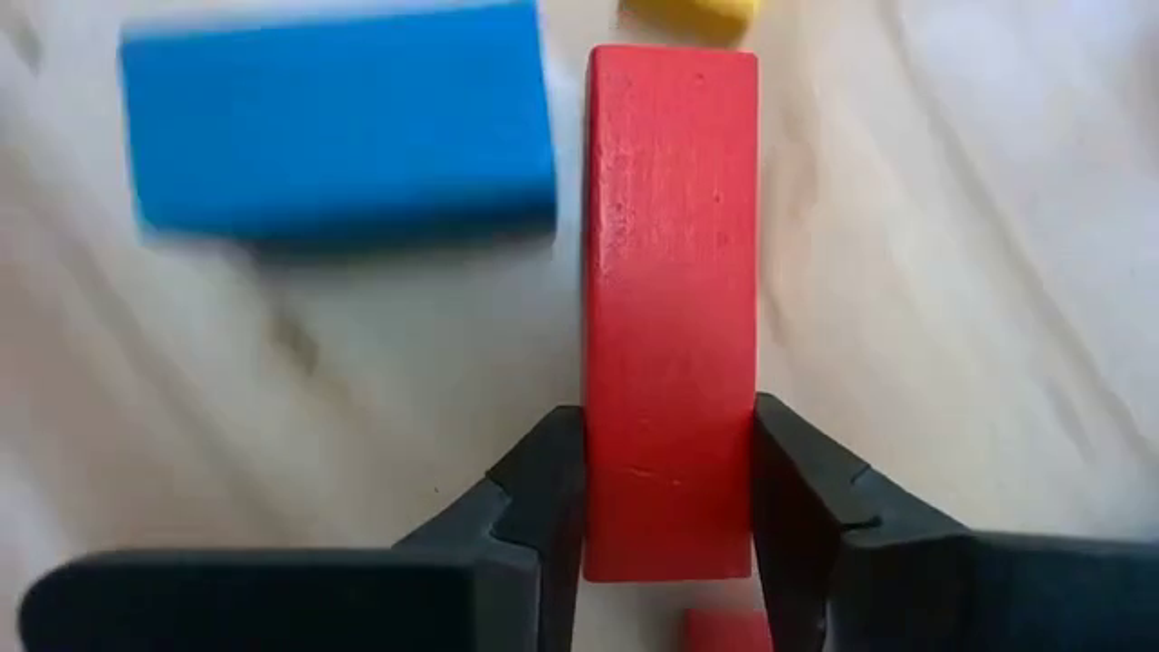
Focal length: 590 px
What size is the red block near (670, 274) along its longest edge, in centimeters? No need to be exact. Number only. 9
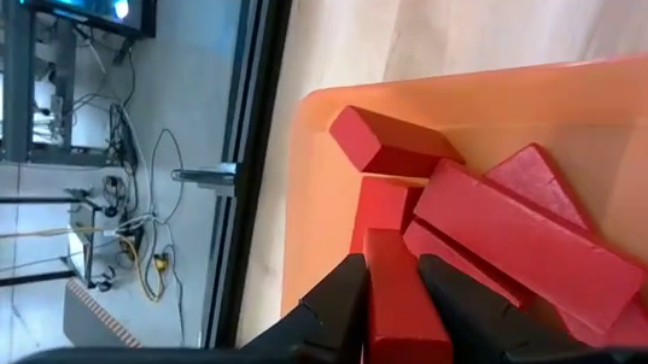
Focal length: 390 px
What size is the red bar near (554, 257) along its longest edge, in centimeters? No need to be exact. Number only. 8
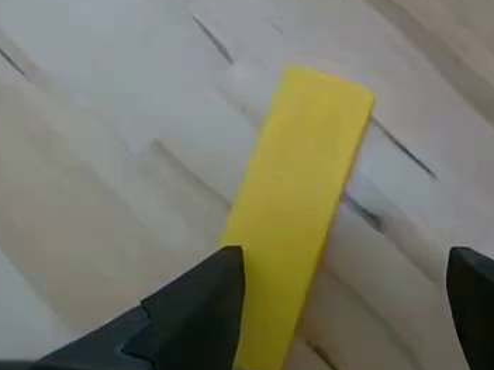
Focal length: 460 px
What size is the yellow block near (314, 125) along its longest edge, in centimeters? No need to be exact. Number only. 7
